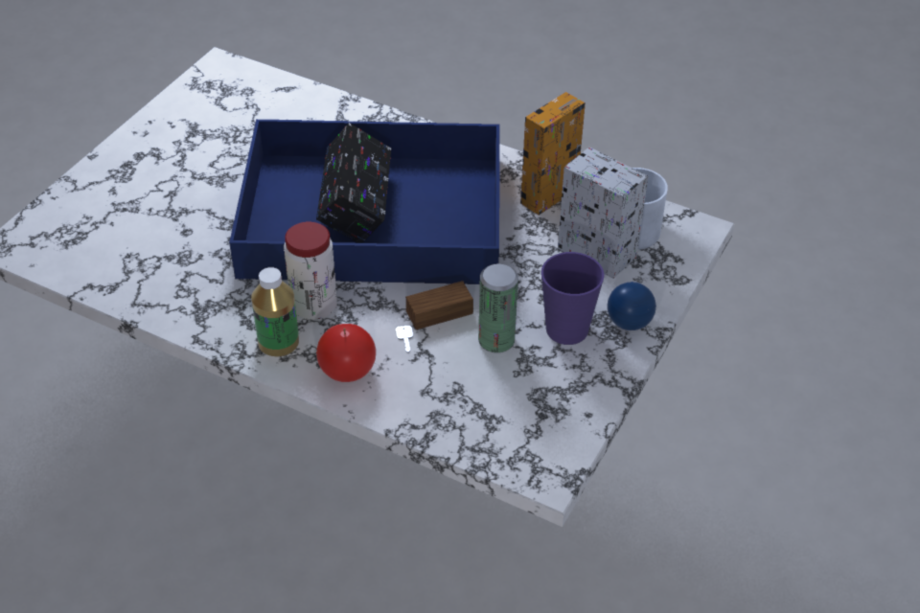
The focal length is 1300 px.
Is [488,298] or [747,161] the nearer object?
[488,298]

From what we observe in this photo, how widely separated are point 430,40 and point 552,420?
2.17m

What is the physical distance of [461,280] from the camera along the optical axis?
77.75 inches

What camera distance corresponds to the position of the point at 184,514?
2.58 m

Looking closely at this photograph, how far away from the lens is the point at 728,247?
10.302 ft

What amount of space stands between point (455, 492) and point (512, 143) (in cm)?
113.8

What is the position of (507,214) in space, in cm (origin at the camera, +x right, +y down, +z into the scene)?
(7.6, -14.8, 209.5)

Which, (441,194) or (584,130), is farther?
(584,130)

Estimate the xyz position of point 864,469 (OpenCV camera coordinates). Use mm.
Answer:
(829, 335, 2672)

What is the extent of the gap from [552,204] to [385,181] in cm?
27.2

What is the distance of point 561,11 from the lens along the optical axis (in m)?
3.86

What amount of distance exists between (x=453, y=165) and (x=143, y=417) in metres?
0.99

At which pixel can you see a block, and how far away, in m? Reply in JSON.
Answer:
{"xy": [439, 305], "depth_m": 1.903}

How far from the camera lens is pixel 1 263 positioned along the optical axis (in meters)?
2.00

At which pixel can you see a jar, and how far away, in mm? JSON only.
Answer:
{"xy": [310, 269], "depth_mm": 1845}

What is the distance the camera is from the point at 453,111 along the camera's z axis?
3510 mm

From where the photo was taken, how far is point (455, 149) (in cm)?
217.1

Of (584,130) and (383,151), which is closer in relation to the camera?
(383,151)

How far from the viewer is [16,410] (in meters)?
2.76
